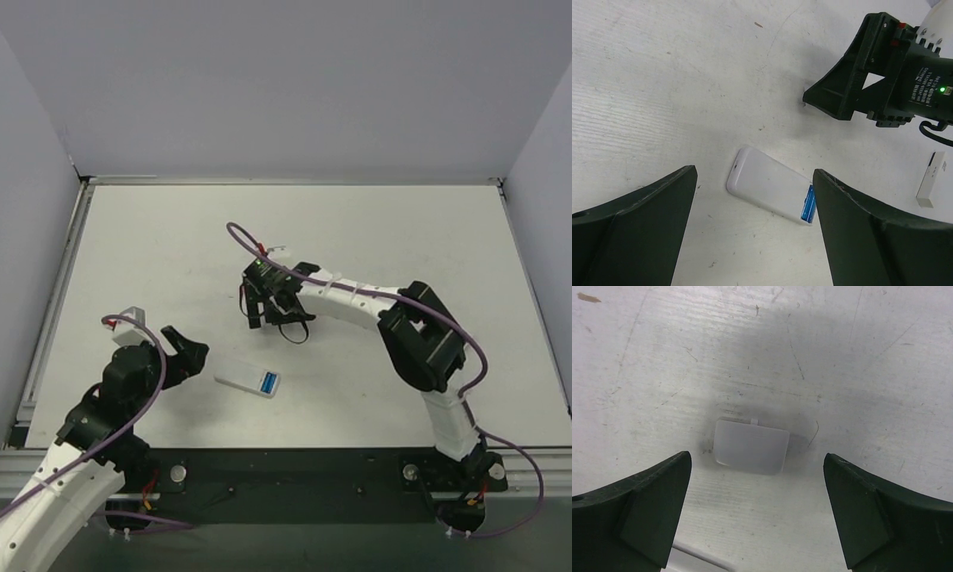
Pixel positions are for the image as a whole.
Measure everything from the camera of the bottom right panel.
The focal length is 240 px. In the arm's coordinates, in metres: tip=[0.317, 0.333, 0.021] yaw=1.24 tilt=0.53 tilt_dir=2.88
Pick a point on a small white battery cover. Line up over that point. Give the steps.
Small white battery cover: at (752, 445)
Spot straight below the gripper: (757, 448)
Offset right in the picture ≈ -0.004 m
Offset up in the picture ≈ 0.003 m
Picture right, in the arm's axes = (cos(yaw), sin(yaw)) = (cos(1.24), sin(1.24)) = (0.325, 0.946)
Picture up, in the arm's axes = (-sin(yaw), cos(yaw)) = (-0.946, 0.325)
Move = offset right · picture right + offset up · picture up = -0.004 · (0.325, 0.946) + 0.003 · (-0.946, 0.325) = (-0.004, -0.003) m
Goal = tip + move = (0.317, 0.333) + (-0.004, -0.003) = (0.313, 0.330) m
Distance to move = √((-0.004)² + (-0.003)²) = 0.005 m
Lined up before moving (within 0.02 m)? 0.005 < 0.02, so yes
